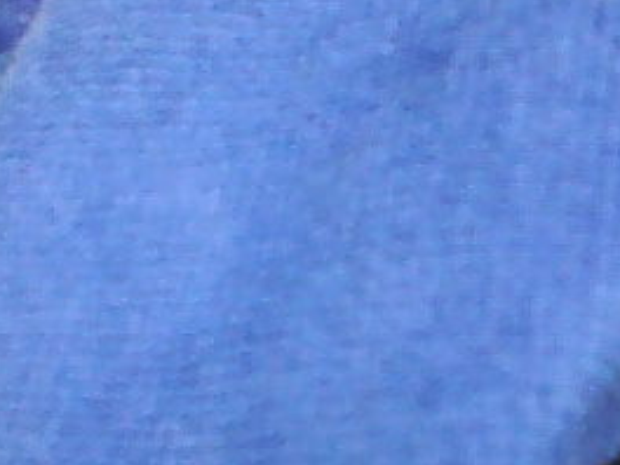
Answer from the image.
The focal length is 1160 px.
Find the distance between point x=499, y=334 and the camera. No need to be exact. 9cm
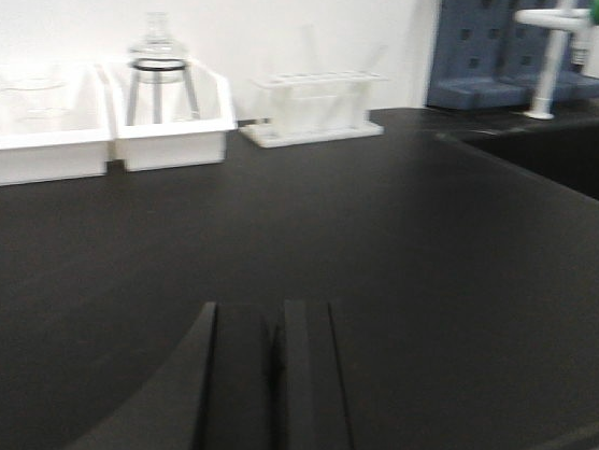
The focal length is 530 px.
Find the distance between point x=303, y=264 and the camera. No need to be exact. 50cm
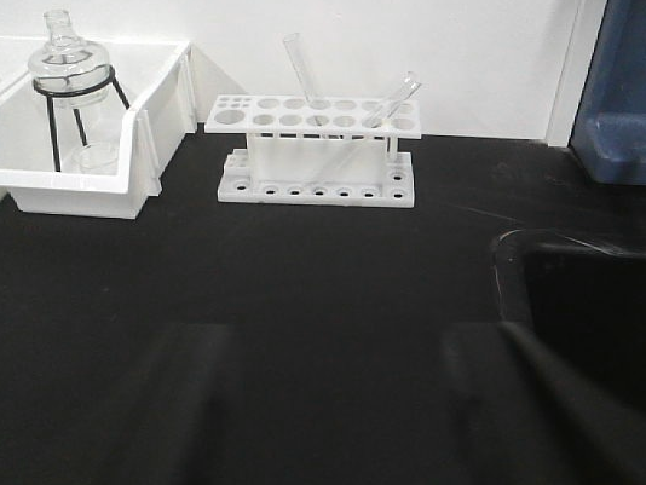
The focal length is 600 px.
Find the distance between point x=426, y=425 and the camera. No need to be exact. 46cm
